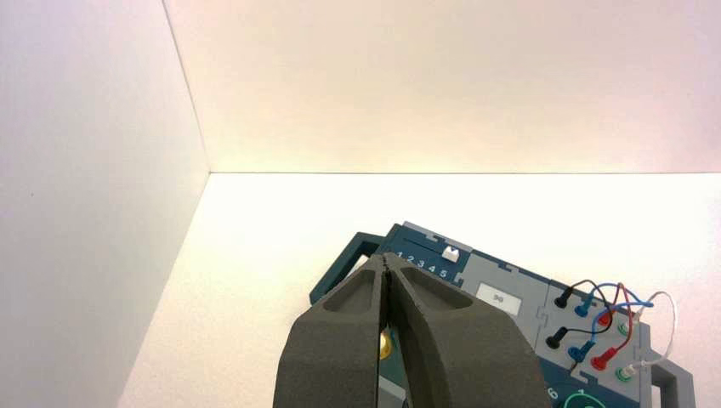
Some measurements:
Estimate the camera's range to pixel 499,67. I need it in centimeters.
59.0

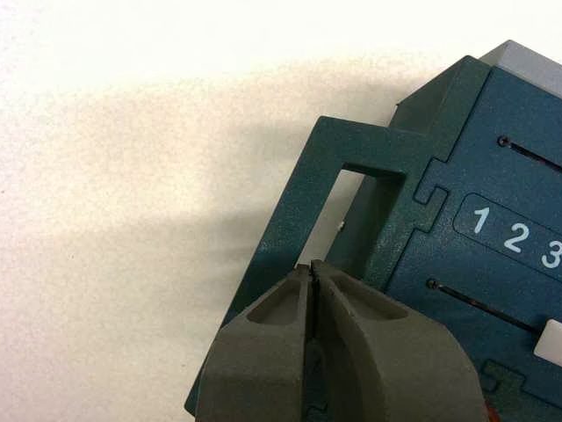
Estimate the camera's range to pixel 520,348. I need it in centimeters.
13.7

